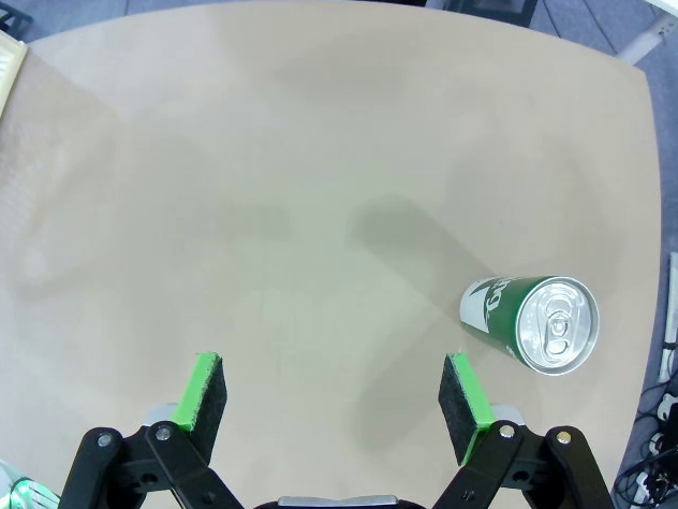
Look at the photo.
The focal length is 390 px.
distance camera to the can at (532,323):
17.7 cm.
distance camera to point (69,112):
35.5 cm.
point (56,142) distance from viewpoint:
35.4 cm.
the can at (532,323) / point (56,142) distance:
48.9 cm.
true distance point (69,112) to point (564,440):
51.0 cm.
